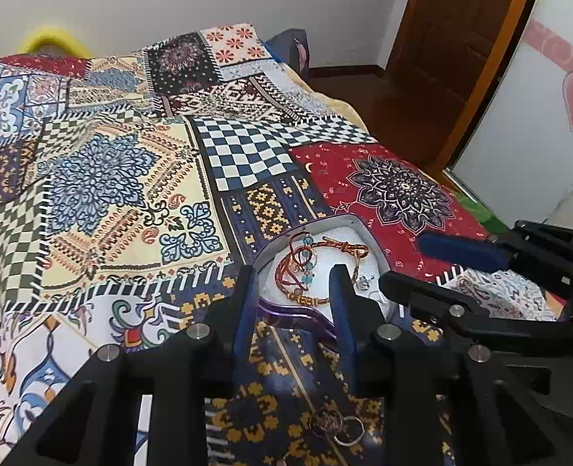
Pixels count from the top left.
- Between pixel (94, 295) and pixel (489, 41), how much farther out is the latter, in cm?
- roughly 93.0 cm
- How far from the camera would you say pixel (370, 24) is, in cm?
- roughly 158.4 cm
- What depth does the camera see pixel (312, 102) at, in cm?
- roughly 48.6 cm
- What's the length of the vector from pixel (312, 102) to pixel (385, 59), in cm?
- roughly 180.6 cm
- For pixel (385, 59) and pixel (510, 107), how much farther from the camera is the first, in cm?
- roughly 101.5 cm
